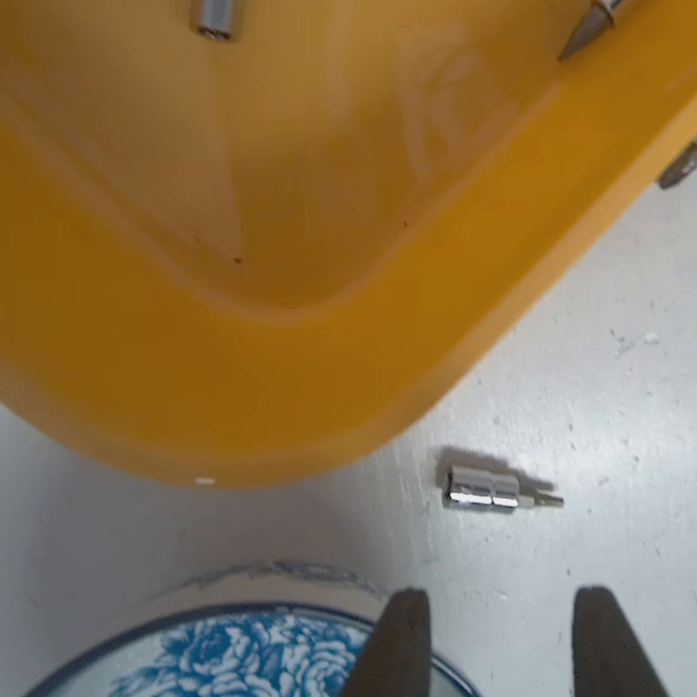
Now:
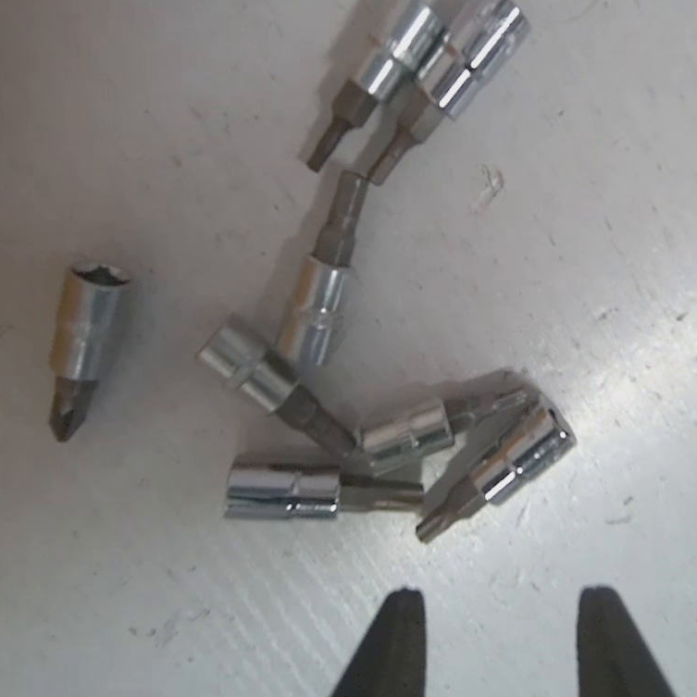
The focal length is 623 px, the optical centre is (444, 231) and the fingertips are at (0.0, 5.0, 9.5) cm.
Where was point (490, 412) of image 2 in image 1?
out of view
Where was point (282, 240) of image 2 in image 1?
out of view
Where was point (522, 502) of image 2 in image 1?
out of view
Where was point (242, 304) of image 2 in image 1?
out of view
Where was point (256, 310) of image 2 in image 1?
out of view
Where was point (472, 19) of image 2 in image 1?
out of view
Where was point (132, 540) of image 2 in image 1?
[652, 274]
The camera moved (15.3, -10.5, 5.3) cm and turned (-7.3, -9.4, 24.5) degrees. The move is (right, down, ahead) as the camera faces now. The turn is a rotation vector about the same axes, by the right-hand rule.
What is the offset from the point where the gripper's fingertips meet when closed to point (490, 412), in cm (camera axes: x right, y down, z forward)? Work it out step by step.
Same point in image 1: out of view, so can't triangulate
Depth ≈ 12.7 cm
Right of the camera ≈ 0.9 cm
Down from the camera ≈ 3.5 cm
From the fingertips = (right, down, depth) - fingertips = (0.9, 3.5, 12.7) - (0.0, 5.0, 9.5) = (0.9, -1.5, 3.2) cm
Would closing now pinch that exact spot? no
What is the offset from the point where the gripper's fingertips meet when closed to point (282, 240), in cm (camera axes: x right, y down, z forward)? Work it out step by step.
Same point in image 1: out of view, so can't triangulate
Depth ≈ 12.1 cm
Right of the camera = (x - centre x) × depth / focal length = (282 - 444) × 12.1 / 623 = -3.1 cm
Down from the camera = (y - centre y) × depth / focal length = (240 - 231) × 12.1 / 623 = 0.2 cm
From the fingertips = (right, down, depth) - fingertips = (-3.1, 0.2, 12.1) - (0.0, 5.0, 9.5) = (-3.1, -4.8, 2.6) cm
Would closing now pinch that exact spot? no
